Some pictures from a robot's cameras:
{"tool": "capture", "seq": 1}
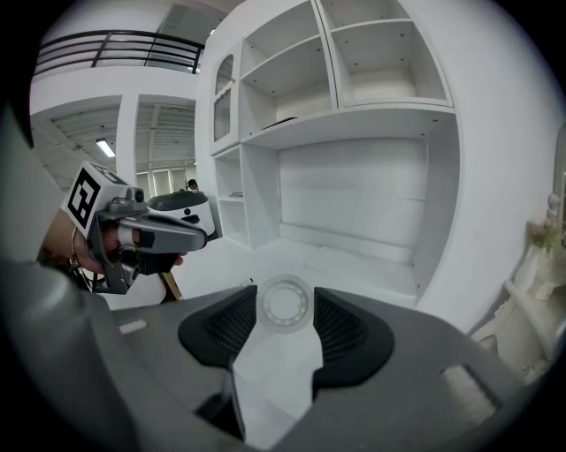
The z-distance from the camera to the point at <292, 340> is 0.24 m.
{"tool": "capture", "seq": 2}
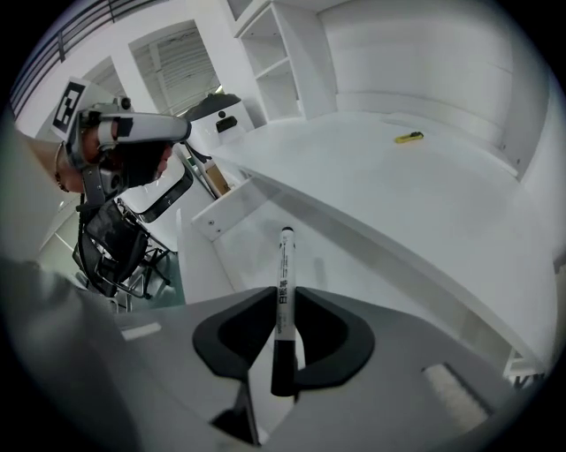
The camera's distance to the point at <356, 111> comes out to 0.45 m.
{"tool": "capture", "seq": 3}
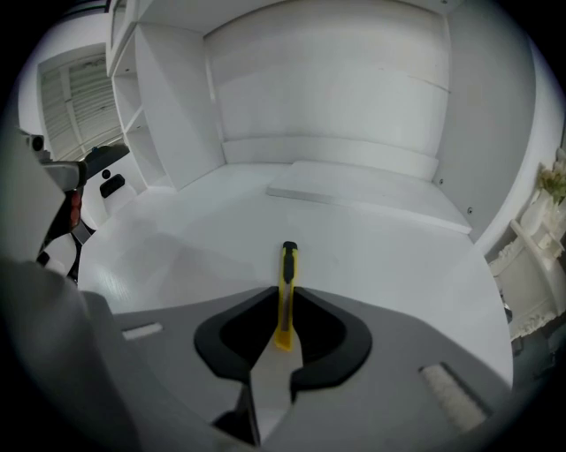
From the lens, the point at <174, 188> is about 0.31 m away.
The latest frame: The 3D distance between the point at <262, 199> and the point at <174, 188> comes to 0.29 m.
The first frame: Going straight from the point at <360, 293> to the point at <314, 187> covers 0.49 m.
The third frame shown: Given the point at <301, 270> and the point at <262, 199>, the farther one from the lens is the point at <262, 199>.
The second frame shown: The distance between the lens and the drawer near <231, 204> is 0.31 m.
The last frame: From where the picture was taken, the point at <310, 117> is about 0.30 m away.
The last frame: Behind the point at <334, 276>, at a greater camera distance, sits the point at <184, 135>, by 0.16 m.
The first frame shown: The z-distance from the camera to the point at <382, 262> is 0.46 m.
